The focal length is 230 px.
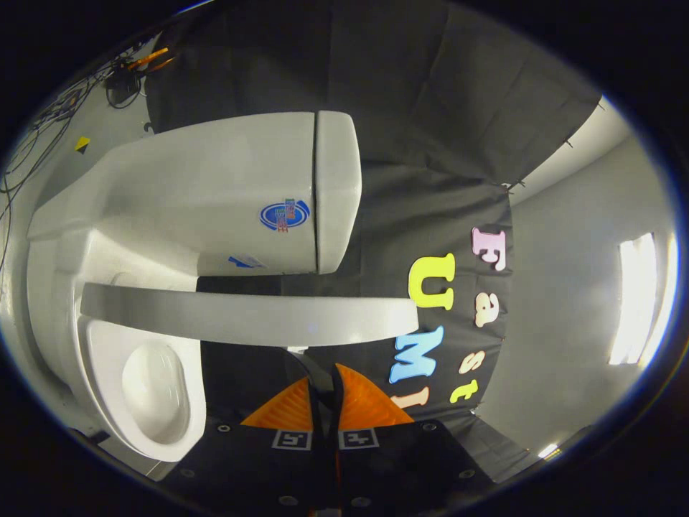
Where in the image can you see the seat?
[103, 388]

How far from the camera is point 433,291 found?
1.068 metres

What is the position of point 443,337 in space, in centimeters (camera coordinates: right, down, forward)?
(51.4, 46.0, 107.2)

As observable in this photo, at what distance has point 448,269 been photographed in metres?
1.088

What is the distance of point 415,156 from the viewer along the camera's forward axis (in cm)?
101.2

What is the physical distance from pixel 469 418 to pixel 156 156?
1941 mm

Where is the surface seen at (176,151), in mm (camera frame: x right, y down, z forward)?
(-150, -114, 151)

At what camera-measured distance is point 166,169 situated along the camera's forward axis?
5.83 inches

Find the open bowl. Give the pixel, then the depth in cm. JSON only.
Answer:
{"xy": [153, 392], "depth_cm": 24.9}

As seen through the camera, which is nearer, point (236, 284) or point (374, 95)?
point (374, 95)

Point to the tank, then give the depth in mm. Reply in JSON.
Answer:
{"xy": [212, 194], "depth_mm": 154}

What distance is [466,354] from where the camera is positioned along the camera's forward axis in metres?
1.100

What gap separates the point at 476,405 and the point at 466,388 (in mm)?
293

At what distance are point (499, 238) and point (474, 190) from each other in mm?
355

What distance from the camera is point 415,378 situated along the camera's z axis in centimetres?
103.9

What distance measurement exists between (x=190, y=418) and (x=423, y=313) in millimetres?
1041

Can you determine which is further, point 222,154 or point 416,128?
point 416,128

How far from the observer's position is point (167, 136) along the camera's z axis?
0.152 m

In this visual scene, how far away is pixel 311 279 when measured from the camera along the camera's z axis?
98.2 centimetres

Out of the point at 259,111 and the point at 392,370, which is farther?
the point at 392,370

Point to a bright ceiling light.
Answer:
[634,298]
